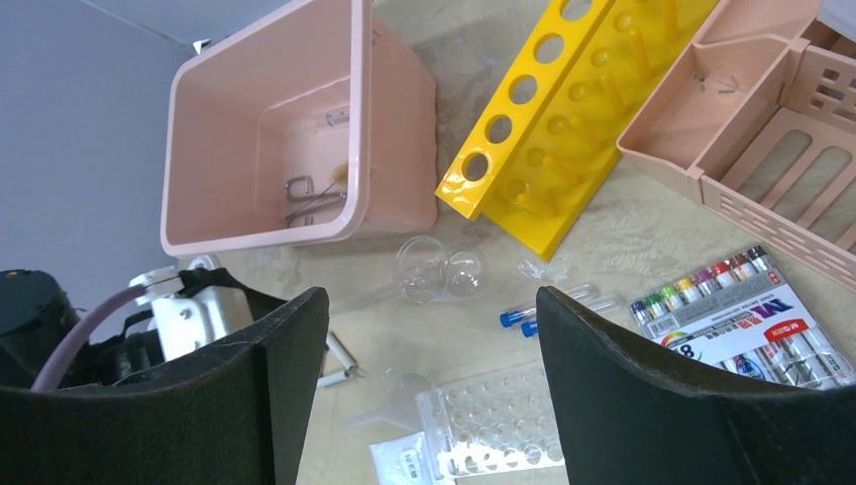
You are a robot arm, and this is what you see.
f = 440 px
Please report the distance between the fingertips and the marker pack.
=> 24.8cm
